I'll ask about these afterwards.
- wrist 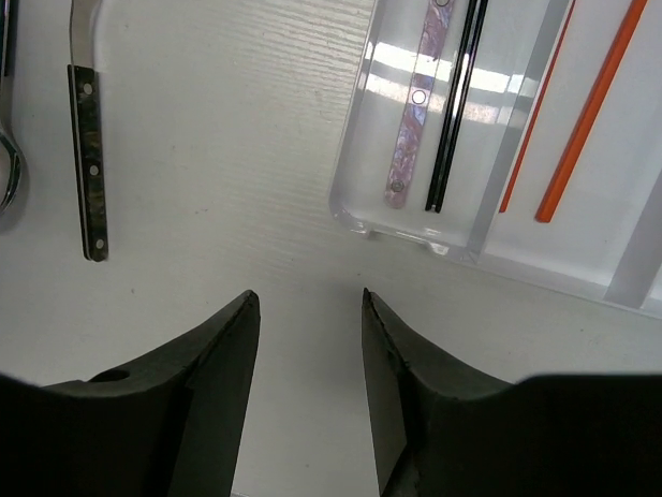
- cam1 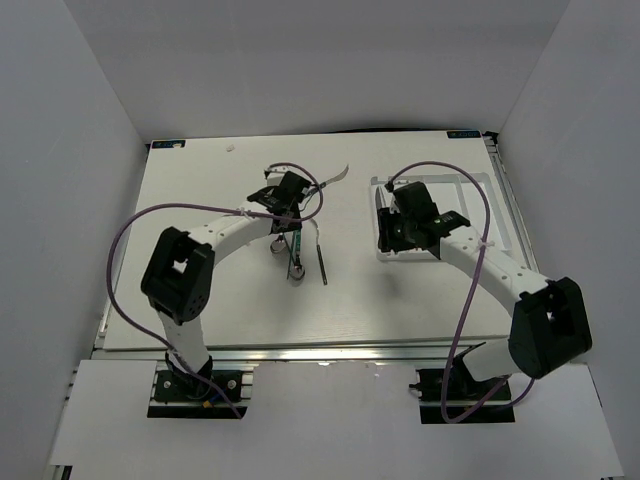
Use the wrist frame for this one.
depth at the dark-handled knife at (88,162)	24.8 cm.
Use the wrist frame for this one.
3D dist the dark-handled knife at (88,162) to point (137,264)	6.8 cm.
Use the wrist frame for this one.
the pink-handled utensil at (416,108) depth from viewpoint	22.2 cm.
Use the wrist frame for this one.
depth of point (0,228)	27.7 cm.
